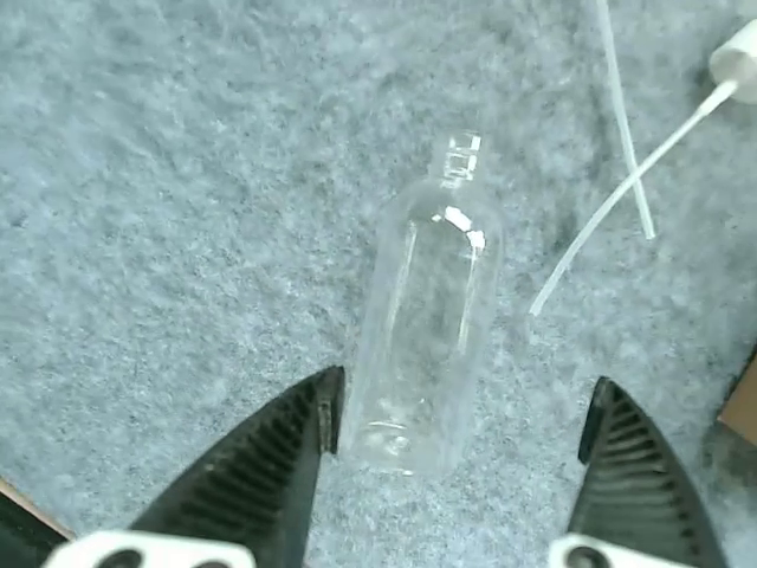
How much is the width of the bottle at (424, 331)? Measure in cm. That'd be about 4.6 cm.
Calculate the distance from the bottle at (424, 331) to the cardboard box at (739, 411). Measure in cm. That's roughly 12.3 cm.
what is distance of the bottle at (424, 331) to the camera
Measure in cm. Roughly 20.0 cm from the viewpoint.
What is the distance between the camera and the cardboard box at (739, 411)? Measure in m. Looks like 0.202 m.
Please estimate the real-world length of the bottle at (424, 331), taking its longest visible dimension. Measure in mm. Around 129 mm, longest side.
